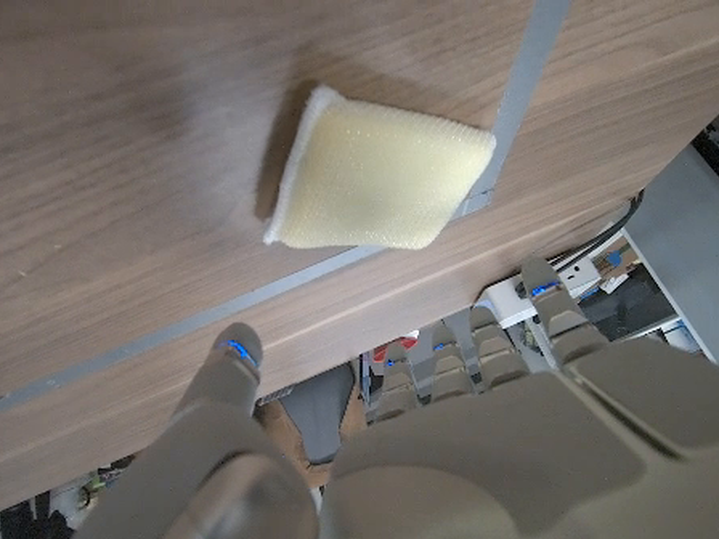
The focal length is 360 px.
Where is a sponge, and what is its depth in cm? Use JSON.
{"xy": [385, 166], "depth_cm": 15.9}
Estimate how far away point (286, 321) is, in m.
0.30
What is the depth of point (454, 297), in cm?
43.5
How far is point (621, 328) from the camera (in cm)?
148.9
